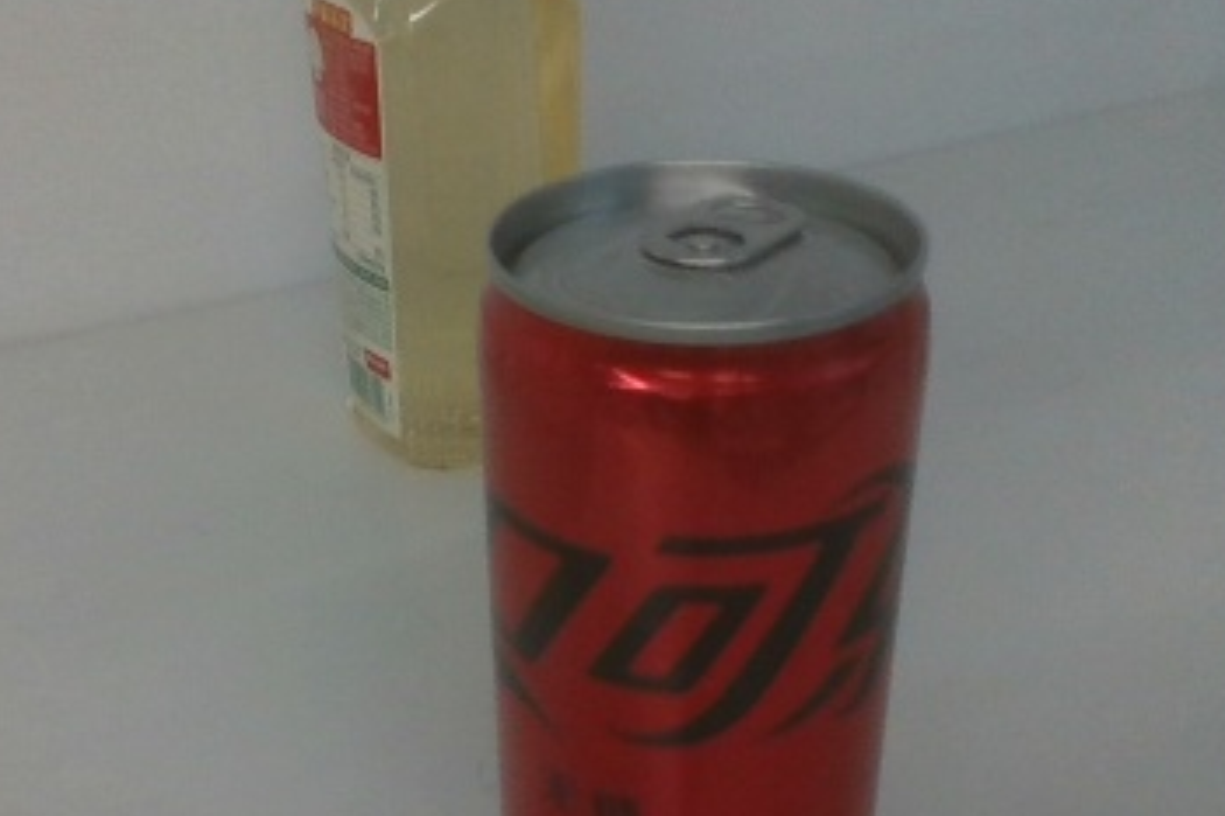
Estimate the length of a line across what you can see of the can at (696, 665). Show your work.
Physical span ≈ 5.2 cm
Edges: (495, 665), (887, 665)
Apparent span = 887 - 495 = 392 px
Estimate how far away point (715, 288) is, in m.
0.18
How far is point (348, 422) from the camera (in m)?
0.50
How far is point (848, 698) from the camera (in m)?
0.21
